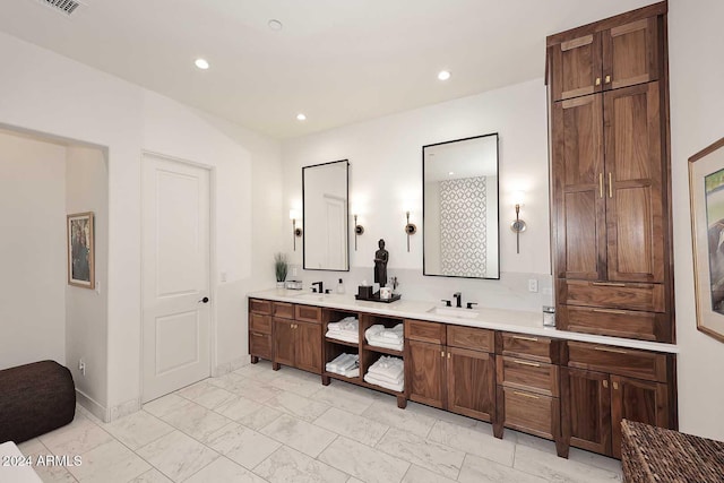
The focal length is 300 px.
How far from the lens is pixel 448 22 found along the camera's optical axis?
2.14 meters

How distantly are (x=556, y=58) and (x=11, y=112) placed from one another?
404cm

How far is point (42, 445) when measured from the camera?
7.85 feet

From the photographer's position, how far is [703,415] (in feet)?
5.15

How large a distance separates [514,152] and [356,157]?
71.8 inches

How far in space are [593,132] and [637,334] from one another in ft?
4.60

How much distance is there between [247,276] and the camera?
4008mm

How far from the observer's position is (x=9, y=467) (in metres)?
1.20

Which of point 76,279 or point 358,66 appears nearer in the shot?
point 358,66

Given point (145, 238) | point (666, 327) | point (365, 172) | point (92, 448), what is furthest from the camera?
point (365, 172)

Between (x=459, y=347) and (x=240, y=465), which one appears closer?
(x=240, y=465)

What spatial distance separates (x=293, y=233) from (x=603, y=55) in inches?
148

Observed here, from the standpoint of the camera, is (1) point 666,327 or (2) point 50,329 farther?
(2) point 50,329

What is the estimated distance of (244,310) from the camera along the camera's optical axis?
398 centimetres

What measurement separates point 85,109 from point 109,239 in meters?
1.12

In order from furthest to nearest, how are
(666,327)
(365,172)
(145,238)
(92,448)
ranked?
(365,172) → (145,238) → (92,448) → (666,327)

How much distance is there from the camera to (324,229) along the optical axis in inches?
162

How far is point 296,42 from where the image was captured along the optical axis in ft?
7.70

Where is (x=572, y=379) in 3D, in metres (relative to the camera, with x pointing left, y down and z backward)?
(-1.50, 0.98, -2.15)

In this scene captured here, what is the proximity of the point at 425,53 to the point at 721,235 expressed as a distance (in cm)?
218

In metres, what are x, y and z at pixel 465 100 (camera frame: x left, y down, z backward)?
(-1.09, -1.50, -3.21)

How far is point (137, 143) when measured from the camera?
2932mm

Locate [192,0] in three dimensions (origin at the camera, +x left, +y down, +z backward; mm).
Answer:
(1075, -1531, -1929)
